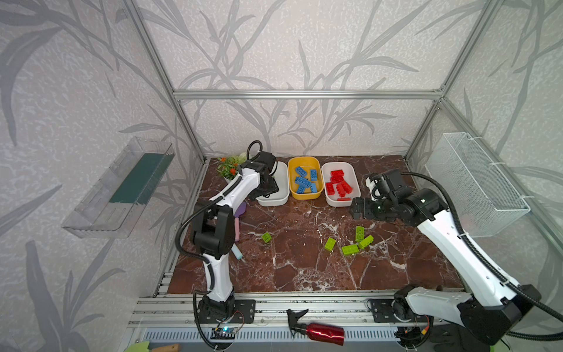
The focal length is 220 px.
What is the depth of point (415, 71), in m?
0.91
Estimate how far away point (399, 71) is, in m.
0.91
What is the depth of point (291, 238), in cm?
92.8
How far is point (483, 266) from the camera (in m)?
0.41
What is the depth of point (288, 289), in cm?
80.4
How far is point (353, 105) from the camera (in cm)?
103.2
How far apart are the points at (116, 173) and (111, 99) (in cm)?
23.0
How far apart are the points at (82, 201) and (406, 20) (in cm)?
116.4
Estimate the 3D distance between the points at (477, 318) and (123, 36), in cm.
121.0
